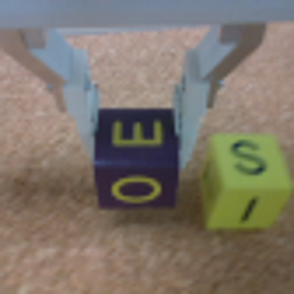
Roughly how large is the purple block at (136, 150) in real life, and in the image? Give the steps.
Physical size ≈ 4.6 cm
Edges: (136, 110), (136, 204)
Size in pixels = 204 - 110 = 94 px
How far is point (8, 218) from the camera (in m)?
0.18
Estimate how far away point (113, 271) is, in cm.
17.0
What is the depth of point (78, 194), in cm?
19.8
